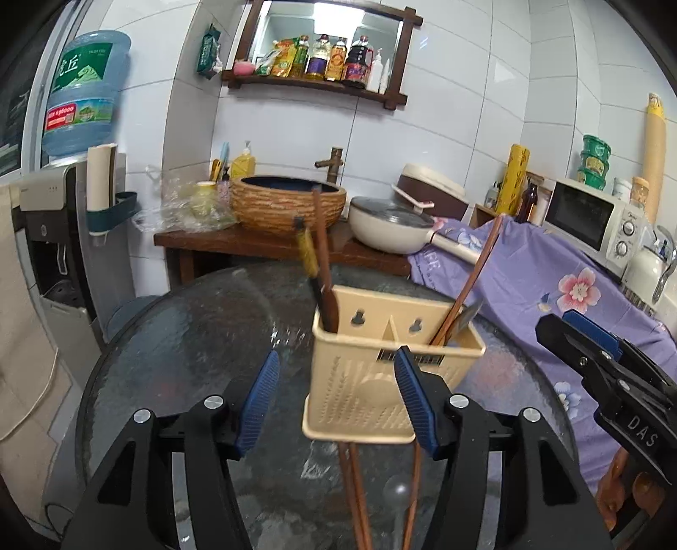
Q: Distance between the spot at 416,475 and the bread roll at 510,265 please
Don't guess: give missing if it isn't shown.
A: missing
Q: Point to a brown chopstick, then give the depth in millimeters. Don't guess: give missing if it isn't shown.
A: 475,275, 225 mm
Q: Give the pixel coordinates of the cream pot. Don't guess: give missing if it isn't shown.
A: 389,224
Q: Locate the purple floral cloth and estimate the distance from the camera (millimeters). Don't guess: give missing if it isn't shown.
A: 550,275, 666 mm
